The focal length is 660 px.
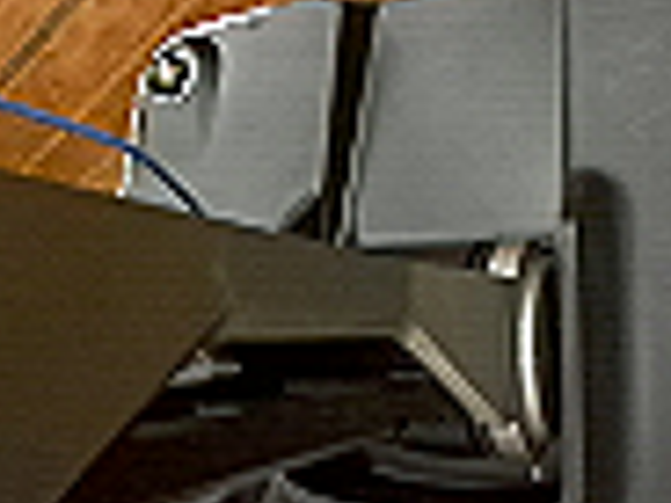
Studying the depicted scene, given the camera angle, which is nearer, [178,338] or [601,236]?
[178,338]

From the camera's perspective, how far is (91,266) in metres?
0.14

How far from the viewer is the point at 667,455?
1.142 ft

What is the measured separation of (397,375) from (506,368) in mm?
79

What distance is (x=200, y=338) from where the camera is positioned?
0.17 m

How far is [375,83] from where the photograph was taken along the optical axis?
1.840ft

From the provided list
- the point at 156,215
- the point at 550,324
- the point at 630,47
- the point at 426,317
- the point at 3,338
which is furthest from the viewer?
the point at 630,47

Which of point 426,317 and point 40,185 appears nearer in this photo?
point 40,185

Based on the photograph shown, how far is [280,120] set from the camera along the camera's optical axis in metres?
0.57

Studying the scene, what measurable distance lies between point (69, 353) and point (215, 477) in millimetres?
65

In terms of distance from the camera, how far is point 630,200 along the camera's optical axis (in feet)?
1.27

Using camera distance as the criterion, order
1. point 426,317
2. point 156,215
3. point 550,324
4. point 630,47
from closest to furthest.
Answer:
1. point 156,215
2. point 426,317
3. point 550,324
4. point 630,47

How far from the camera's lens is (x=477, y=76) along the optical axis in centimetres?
51.2

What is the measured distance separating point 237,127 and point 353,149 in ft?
0.37

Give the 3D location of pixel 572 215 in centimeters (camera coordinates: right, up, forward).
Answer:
(14.8, 2.3, 40.0)

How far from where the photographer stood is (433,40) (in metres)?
0.54

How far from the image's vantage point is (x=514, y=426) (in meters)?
0.34

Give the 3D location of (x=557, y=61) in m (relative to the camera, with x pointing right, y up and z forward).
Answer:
(0.162, 0.138, 0.463)

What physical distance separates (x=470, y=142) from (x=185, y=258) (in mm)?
370

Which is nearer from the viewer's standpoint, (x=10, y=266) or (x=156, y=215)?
(x=10, y=266)

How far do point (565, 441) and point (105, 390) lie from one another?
0.932 feet

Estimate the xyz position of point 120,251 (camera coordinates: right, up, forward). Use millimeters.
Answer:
(-47, 0, 151)

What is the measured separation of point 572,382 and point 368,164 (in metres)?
0.26
